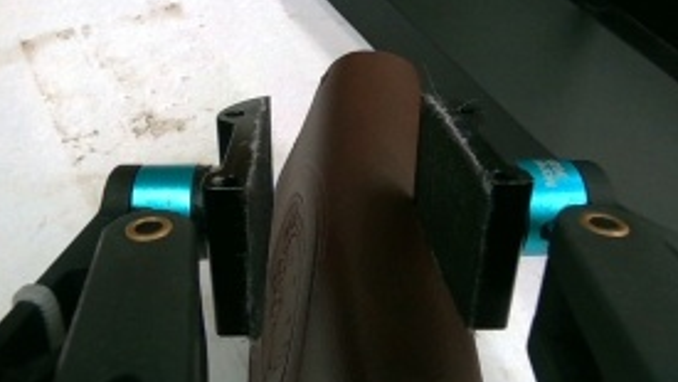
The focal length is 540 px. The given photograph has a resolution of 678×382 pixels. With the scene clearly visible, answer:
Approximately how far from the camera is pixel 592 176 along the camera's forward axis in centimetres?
9.1

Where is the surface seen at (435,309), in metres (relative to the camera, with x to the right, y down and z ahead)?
(0.016, 0.020, 0.093)

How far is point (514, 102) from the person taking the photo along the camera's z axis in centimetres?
25.3

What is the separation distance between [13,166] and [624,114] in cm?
26.6

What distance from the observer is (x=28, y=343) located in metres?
0.065

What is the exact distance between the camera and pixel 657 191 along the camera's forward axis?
235mm

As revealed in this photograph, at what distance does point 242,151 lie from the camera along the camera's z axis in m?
0.090

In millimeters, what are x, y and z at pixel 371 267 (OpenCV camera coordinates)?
(5, 13, 96)

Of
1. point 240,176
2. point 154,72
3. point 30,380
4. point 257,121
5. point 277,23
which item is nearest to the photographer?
point 30,380

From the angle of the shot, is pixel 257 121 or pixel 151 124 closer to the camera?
pixel 257 121

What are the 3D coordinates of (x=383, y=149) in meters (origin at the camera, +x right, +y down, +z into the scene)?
(0.011, -0.010, 0.131)

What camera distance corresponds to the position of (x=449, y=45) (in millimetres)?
270

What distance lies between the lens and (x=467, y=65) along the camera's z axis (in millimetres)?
263

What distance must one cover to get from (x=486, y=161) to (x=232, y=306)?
46mm

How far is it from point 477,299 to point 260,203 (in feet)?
0.126

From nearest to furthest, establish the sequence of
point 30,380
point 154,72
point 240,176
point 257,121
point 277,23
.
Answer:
point 30,380
point 240,176
point 257,121
point 154,72
point 277,23

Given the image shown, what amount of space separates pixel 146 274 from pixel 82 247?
0.067ft

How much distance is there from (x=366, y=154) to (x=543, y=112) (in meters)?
0.155

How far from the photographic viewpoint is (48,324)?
68mm

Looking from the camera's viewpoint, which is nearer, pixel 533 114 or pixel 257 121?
pixel 257 121

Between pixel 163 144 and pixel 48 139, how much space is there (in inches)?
1.76

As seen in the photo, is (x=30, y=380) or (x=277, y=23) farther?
(x=277, y=23)

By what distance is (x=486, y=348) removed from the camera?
0.184 m
